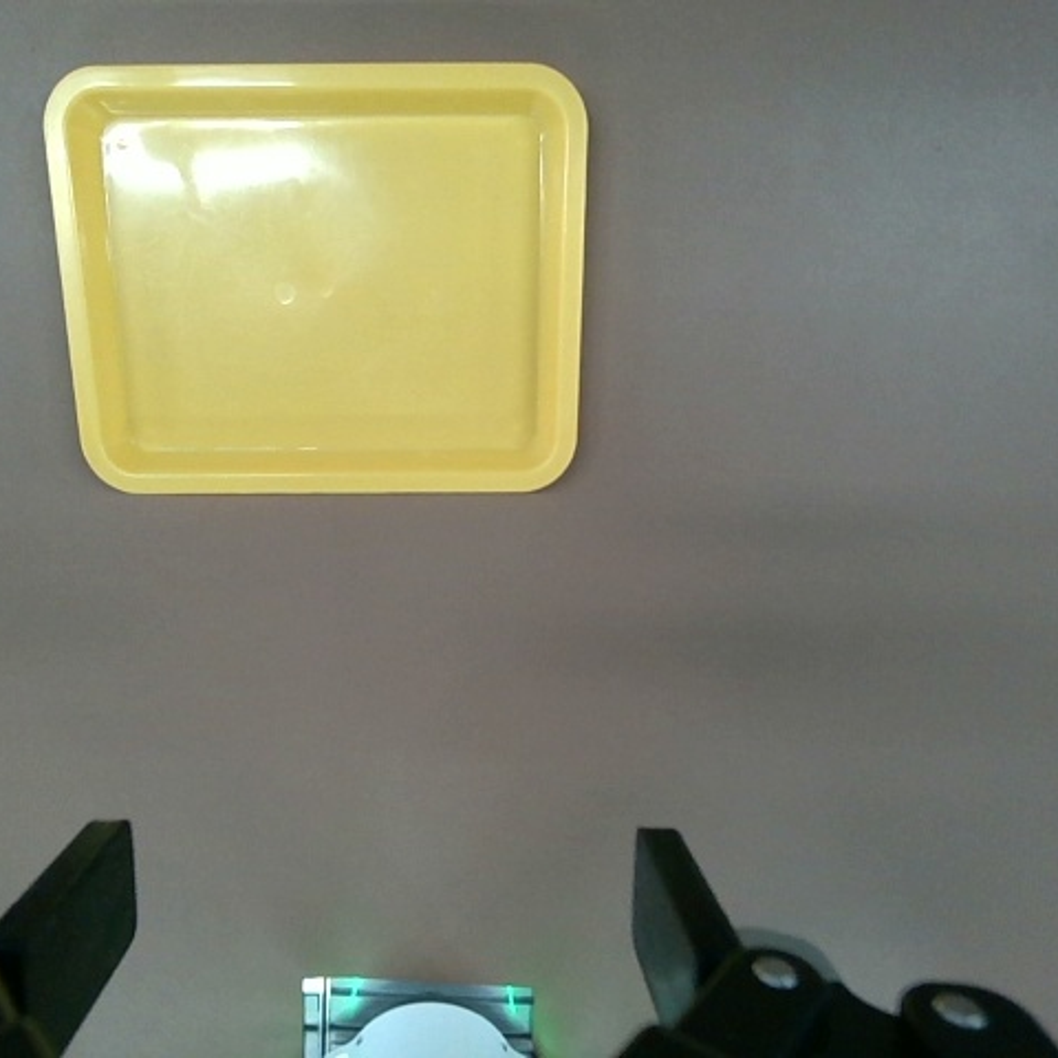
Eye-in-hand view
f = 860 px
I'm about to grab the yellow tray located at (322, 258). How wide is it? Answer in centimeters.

Approx. 33.3 centimeters.

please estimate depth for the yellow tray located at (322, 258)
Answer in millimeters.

Approx. 568 millimeters.

